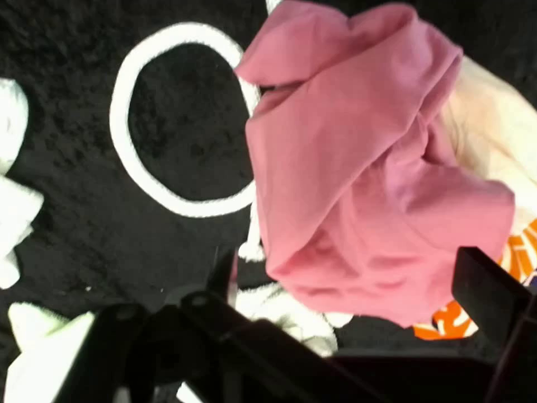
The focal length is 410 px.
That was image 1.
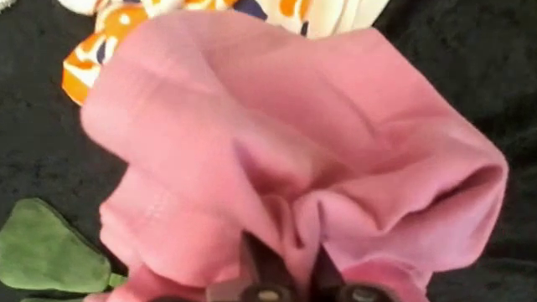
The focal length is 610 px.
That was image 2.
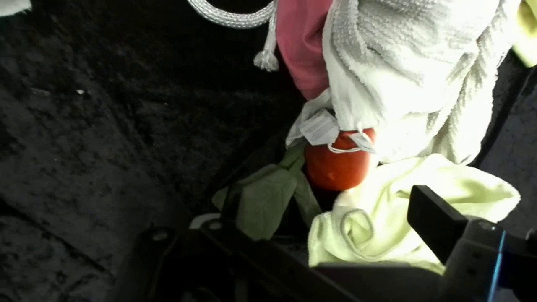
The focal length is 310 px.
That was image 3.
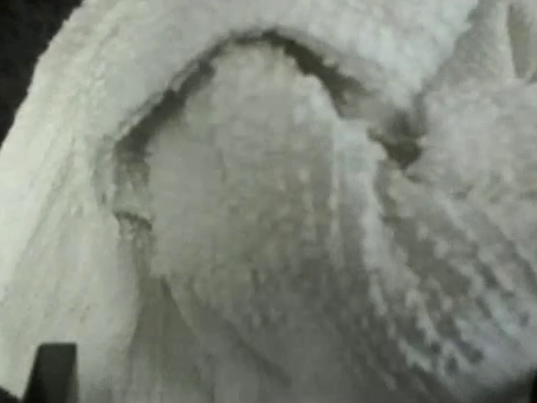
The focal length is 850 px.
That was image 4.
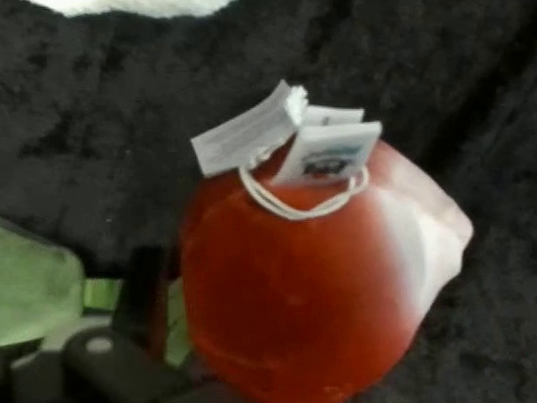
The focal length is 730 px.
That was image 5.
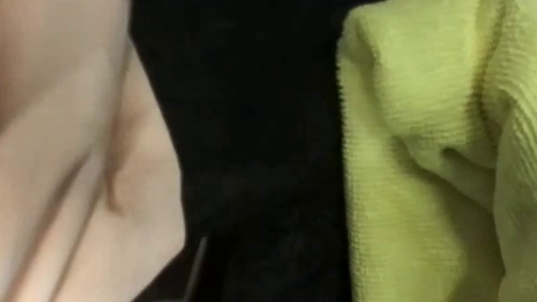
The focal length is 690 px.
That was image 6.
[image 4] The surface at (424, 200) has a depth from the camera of 14.4cm.
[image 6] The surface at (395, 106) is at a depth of 18.2cm.
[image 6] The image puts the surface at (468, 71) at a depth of 18.0cm.
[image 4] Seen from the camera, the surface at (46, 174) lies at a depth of 17.8cm.
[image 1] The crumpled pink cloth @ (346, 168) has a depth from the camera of 24.0cm.
